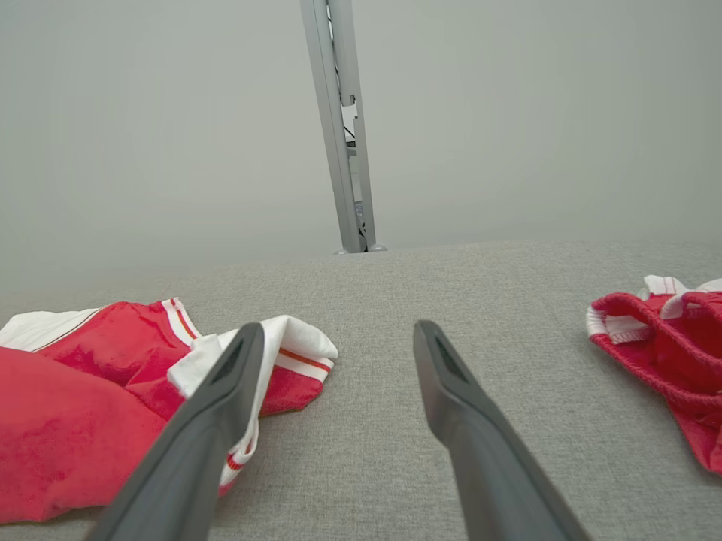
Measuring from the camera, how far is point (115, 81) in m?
0.601

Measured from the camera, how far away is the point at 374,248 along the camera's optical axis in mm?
738

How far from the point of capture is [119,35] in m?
0.573

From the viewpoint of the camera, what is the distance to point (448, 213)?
2.263 ft

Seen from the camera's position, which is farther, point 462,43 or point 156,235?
point 156,235

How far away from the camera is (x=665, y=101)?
1.887ft

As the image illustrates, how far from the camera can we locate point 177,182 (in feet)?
2.202

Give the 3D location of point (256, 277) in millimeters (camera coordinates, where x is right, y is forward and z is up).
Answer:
(-116, 401, -8)

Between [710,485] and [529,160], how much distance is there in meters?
0.557

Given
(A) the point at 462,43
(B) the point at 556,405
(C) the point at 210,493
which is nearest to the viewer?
(C) the point at 210,493

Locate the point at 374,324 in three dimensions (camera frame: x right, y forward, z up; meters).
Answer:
(0.010, 0.289, -0.042)

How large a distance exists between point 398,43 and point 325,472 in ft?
1.958

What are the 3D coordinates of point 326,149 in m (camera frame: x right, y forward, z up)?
(-0.062, 0.647, 0.207)

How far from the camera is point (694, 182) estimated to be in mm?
620

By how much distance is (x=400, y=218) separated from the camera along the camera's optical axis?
705 mm

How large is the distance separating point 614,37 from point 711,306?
0.522 metres

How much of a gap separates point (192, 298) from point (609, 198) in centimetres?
66.7

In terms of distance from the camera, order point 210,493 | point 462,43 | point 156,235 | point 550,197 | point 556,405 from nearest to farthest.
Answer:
point 210,493
point 556,405
point 462,43
point 550,197
point 156,235

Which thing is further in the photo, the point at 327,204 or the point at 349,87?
the point at 327,204

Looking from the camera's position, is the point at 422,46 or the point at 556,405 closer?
the point at 556,405

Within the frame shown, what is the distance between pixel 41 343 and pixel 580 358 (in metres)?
0.443

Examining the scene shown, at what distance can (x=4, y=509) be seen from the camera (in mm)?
163

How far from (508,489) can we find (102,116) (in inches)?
31.41
